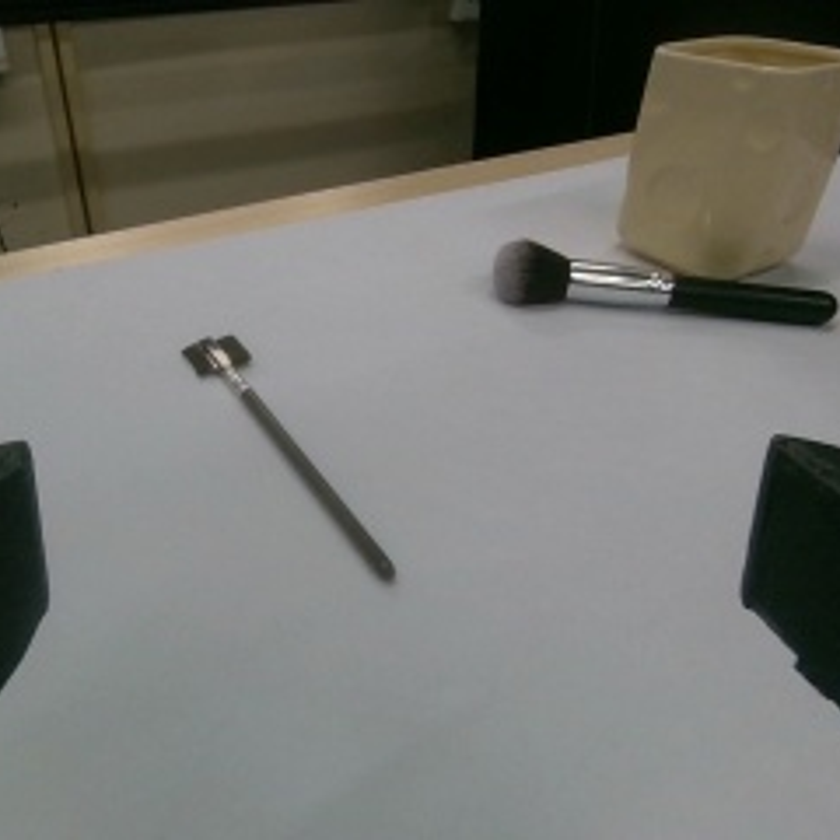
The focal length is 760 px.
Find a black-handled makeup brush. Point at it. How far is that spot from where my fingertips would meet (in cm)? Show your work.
Where the fingertips would meet: pixel (384, 471), depth ≈ 11.4 cm
Black-handled makeup brush: pixel (537, 274), depth ≈ 37.9 cm
Forward = object depth - fingertip depth = 37.9 - 11.4 = 26.5 cm
Right of the fingertips ≈ 9.9 cm
Down from the fingertips ≈ -8.1 cm
Total distance = √(forward² + right² + down²) = √(26.5² + 9.9² + (-8.1)²) = 29.4 cm
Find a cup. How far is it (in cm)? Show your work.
Position in the image: (747, 96)
Edges: (634, 134), (826, 175)
Apparent size = √((826 - 634)² + (175 - 134)²) = 196 px
Actual size ≈ 9.6 cm
Depth = focal length · actual size / apparent size = 760 · 9.6 / 196 = 37.2 cm
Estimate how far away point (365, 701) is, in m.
0.202
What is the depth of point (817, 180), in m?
0.387
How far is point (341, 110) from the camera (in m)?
1.689
